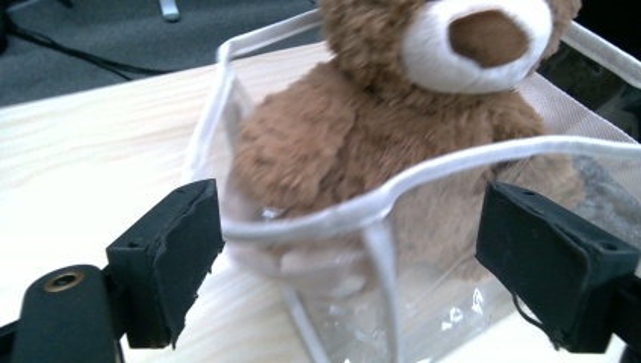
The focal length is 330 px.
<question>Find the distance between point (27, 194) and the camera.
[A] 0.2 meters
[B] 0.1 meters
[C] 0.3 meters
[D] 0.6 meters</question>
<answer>[C]</answer>
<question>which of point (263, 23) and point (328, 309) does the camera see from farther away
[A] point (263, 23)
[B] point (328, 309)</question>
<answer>[A]</answer>
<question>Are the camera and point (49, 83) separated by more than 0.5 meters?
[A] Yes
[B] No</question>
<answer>[A]</answer>
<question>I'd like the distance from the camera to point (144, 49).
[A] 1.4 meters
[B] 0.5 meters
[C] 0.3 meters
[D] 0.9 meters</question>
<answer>[A]</answer>
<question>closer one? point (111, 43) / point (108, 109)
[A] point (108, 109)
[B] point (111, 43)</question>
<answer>[A]</answer>
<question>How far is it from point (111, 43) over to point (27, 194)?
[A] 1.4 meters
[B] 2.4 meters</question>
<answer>[A]</answer>
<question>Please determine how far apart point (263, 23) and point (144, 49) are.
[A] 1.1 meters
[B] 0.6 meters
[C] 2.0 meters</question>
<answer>[B]</answer>
